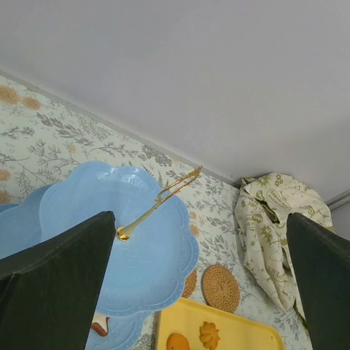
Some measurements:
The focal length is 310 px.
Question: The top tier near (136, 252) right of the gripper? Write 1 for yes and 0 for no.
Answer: 0

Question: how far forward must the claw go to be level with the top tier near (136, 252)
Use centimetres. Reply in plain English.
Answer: The top tier near (136, 252): 5.6 centimeters.

